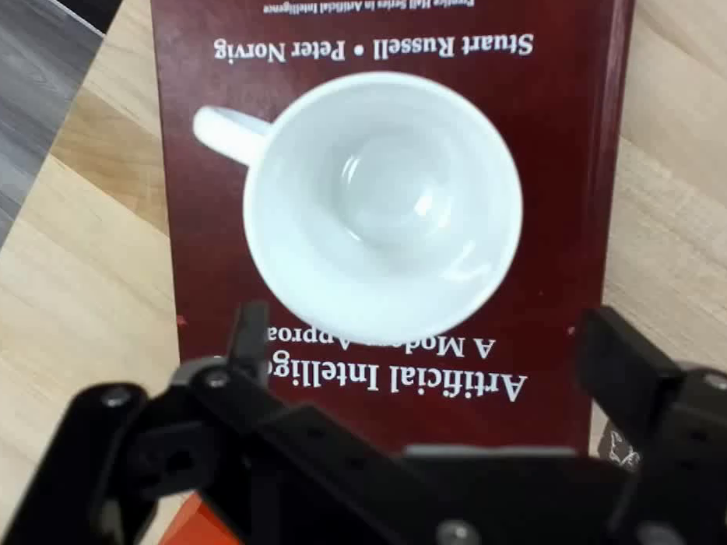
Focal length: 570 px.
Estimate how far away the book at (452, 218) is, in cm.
25.1
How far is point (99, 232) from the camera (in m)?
0.32
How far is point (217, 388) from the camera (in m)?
0.11
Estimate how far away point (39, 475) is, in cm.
8.9
